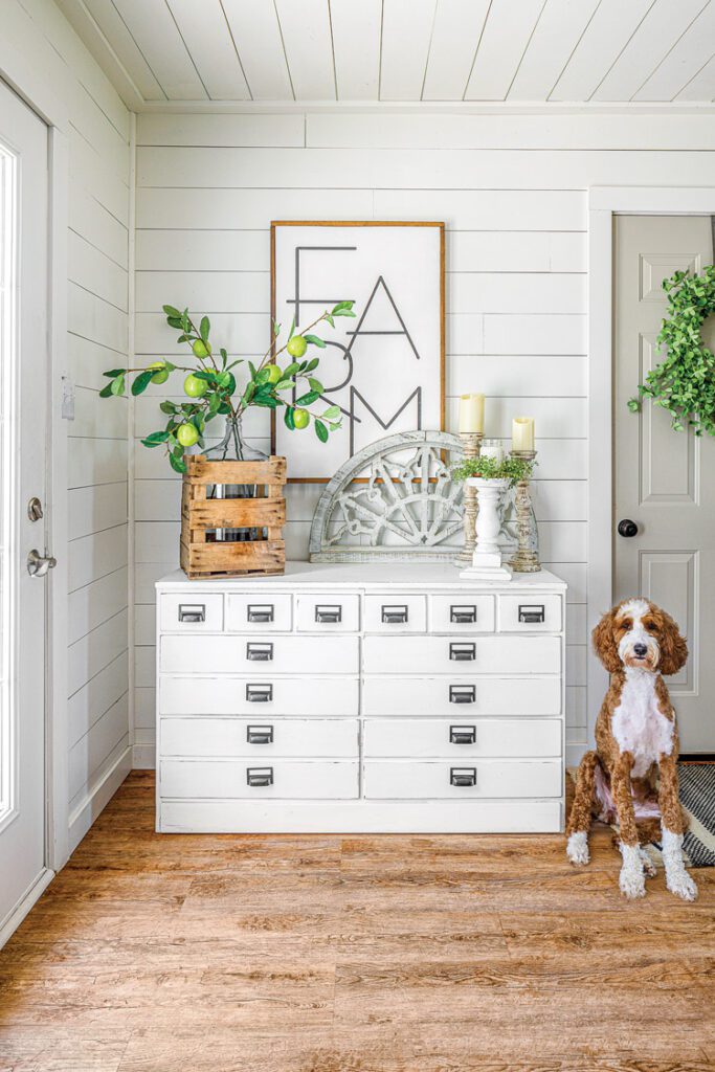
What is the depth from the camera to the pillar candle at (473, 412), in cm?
269.7
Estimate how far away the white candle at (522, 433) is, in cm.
270.9
